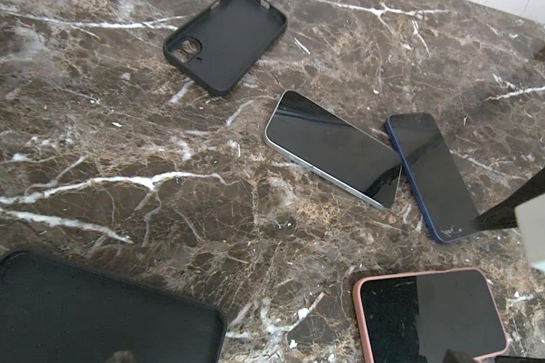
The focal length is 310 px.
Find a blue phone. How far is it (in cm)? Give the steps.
Location: (433, 175)
Edges: (406, 113), (461, 239)
Apparent size = √((461 − 406)² + (239 − 113)²) = 137 px
True size ≈ 14.5 cm
Depth = focal length × true size ÷ apparent size = 310 × 14.5 ÷ 137 = 32.8 cm
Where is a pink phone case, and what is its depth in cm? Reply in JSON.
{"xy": [431, 323], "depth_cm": 26.8}
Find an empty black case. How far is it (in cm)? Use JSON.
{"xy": [78, 336], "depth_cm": 19.2}
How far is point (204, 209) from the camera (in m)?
0.25
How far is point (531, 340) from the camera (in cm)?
30.5
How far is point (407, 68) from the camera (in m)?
0.42
